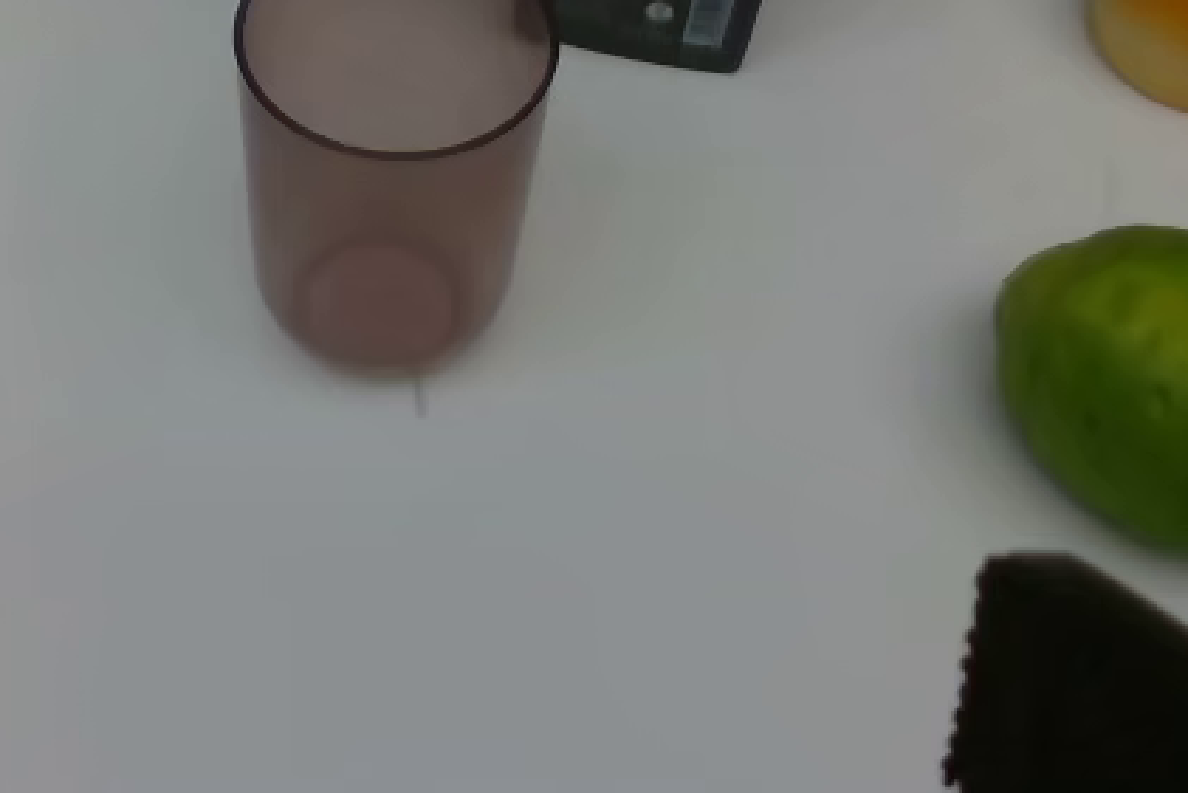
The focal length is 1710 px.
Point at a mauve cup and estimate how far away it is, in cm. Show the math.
Pixel: (396, 43)
Endpoints: (246, 146), (534, 146)
Span in pixels = 534 - 246 = 288 px
Actual span: about 6.1 cm
Depth = focal length * actual span / span in pixels = 1710 * 6.1 / 288 = 36.2 cm
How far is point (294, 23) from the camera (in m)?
0.375
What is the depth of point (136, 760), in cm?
36.0
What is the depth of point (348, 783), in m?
0.359
